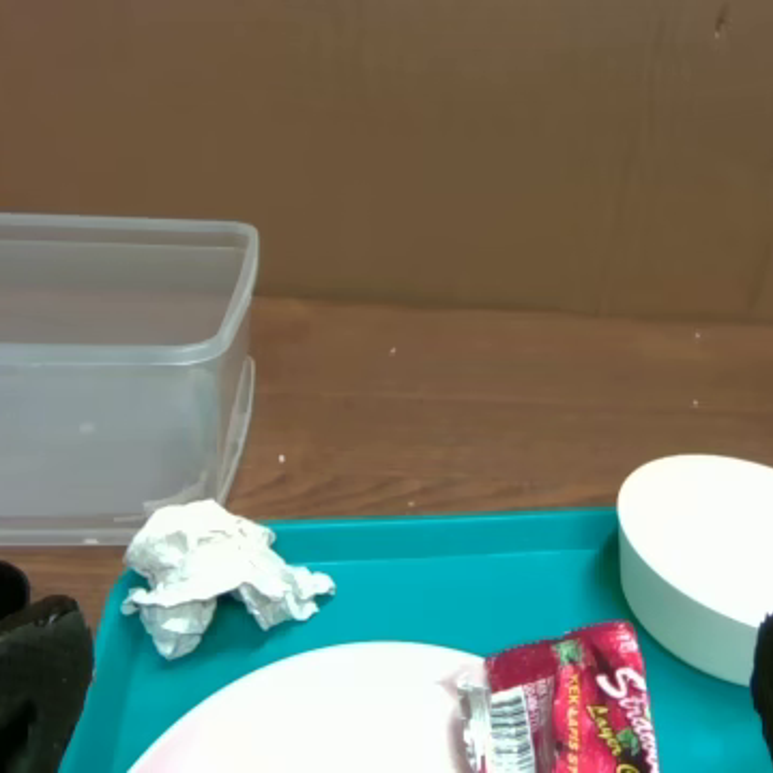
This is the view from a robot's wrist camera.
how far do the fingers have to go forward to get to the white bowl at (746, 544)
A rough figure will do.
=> about 8 inches
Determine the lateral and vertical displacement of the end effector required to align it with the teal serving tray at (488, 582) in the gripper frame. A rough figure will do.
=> 1 inch to the right, then 6 inches down
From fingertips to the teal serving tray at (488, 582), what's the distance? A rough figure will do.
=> about 10 inches
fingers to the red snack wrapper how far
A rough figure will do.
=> about 6 inches
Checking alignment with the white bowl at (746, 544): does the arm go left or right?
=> right
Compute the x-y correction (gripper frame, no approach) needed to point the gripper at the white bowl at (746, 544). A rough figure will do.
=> 6 inches right; 6 inches down
